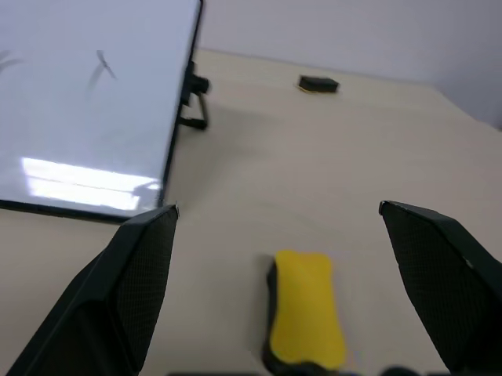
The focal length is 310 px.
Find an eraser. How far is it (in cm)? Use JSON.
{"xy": [304, 316], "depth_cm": 16.8}
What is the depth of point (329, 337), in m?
0.161
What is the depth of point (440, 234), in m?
0.073
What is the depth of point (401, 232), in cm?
9.1
